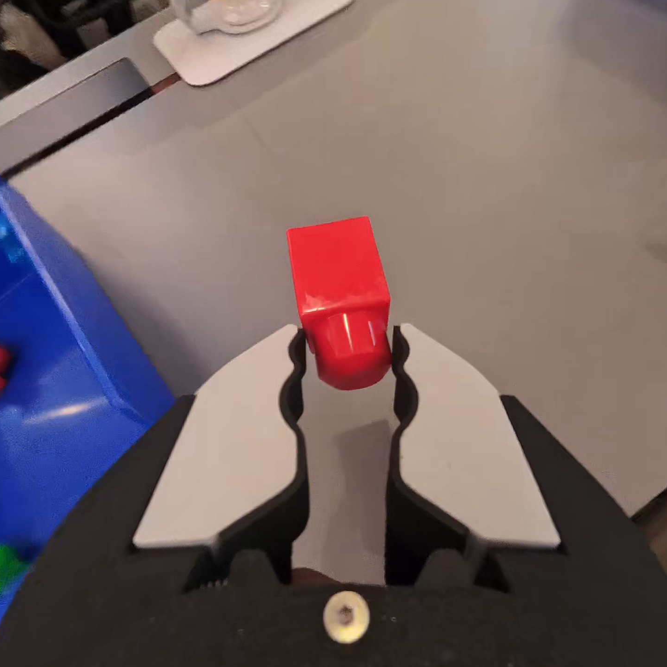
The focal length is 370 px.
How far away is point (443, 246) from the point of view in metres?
0.278

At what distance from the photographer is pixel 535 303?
0.242m

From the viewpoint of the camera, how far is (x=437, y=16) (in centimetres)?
41.0

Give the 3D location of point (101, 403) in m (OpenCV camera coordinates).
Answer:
(-0.169, 0.053, 0.282)

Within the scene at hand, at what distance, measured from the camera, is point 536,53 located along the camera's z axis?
350 mm

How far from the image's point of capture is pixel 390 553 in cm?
19.6

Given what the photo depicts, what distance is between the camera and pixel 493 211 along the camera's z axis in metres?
0.282

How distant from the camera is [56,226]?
0.391 metres

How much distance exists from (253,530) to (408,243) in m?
0.256

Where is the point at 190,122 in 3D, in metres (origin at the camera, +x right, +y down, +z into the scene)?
(-0.149, -0.221, 0.421)

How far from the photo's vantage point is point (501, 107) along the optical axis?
330 mm

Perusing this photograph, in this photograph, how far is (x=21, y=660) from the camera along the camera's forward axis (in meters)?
0.048

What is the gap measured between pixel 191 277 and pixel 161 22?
0.444 m

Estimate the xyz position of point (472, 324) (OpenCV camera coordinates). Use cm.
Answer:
(9.3, -0.5, 24.5)
